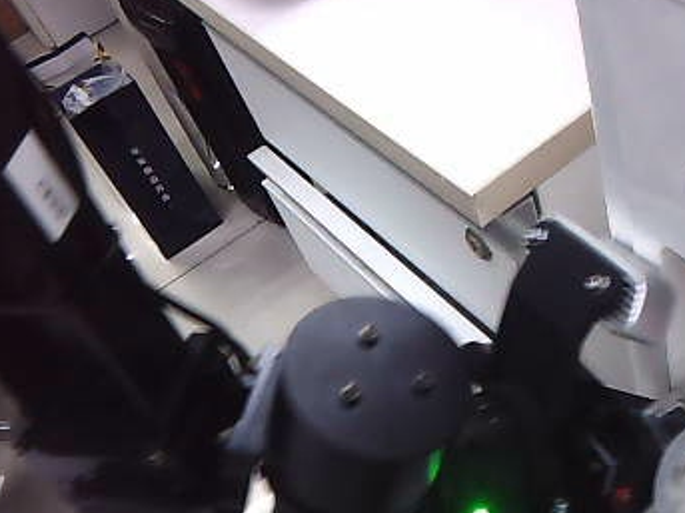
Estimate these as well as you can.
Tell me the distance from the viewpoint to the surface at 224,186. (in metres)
1.852 m
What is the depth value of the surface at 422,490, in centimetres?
29.6 cm
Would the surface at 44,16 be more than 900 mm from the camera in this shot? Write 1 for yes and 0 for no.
1
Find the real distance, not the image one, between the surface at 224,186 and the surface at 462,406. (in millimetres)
1602 mm
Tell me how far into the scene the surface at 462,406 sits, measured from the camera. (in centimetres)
28.3 cm
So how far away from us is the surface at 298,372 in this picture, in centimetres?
28.0 cm
